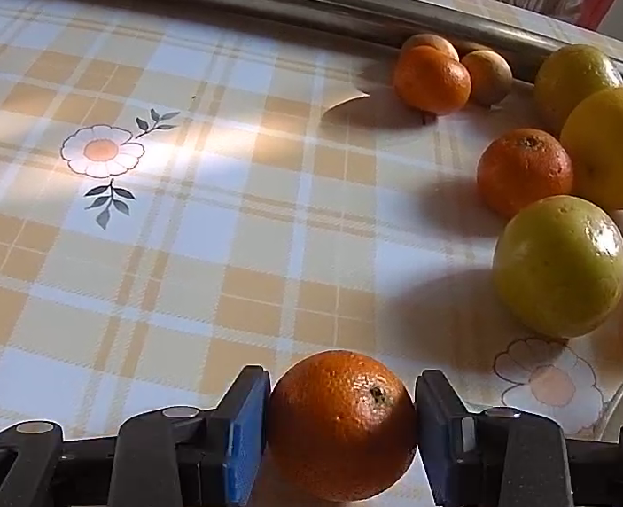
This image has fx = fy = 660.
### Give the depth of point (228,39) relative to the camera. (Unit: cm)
31.3cm

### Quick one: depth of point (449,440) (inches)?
4.3in

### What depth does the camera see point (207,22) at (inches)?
12.6in

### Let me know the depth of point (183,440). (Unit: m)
0.105m

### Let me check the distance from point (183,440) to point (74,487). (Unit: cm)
2.0cm

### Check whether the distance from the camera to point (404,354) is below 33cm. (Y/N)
Y

